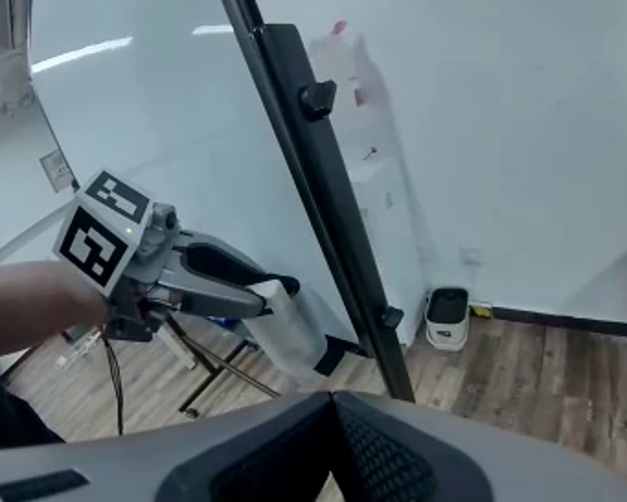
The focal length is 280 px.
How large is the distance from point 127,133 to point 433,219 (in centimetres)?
110.5

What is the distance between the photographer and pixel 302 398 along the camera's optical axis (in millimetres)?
95

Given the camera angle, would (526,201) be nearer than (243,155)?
No

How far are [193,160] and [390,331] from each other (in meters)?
0.29

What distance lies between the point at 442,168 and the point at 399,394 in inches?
36.66

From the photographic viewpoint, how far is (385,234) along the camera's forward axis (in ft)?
3.48

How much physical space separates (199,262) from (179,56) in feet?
0.67

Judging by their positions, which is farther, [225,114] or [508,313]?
[508,313]

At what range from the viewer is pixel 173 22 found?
19.9 centimetres

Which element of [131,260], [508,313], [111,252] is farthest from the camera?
[508,313]

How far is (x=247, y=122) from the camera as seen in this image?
0.22 m

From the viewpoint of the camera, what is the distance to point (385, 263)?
42.43 inches

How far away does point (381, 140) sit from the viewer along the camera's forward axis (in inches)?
41.91

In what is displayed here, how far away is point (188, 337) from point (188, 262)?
3.991ft

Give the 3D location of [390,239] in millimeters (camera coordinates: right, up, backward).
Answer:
(311, 46, -1089)

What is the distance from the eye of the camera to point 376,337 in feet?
0.89

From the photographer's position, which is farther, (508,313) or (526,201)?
(508,313)

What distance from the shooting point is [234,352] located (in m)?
1.59

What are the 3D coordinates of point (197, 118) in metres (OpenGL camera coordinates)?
(-0.117, 0.133, -0.256)

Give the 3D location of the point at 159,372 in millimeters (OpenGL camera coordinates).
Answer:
(-1137, -876, -1793)

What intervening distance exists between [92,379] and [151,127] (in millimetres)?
2771

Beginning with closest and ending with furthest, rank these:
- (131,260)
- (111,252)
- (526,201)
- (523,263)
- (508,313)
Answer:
(111,252)
(131,260)
(526,201)
(523,263)
(508,313)

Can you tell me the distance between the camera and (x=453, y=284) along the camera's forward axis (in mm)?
1245
